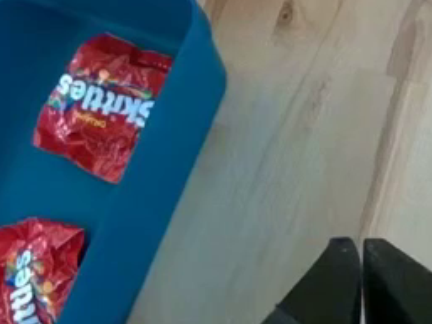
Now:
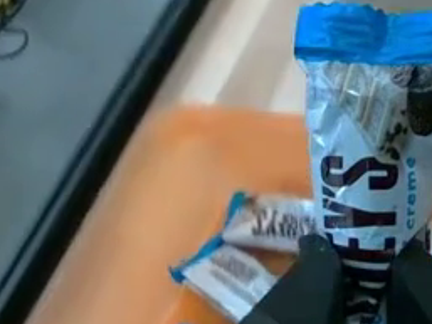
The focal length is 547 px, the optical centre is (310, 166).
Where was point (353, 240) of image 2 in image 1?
moved
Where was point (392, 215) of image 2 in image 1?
moved
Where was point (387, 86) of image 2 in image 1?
out of view
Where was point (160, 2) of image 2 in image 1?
out of view
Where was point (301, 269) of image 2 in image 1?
on the gripper
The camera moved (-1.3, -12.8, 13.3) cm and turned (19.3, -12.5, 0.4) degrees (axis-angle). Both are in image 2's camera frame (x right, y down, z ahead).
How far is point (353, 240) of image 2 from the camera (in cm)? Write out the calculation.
Same point in image 1: it moved, so can't triangulate
Depth by eye ≈ 9.8 cm
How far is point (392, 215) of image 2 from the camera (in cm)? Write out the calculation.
Same point in image 1: it moved, so can't triangulate
Depth by eye ≈ 9.8 cm
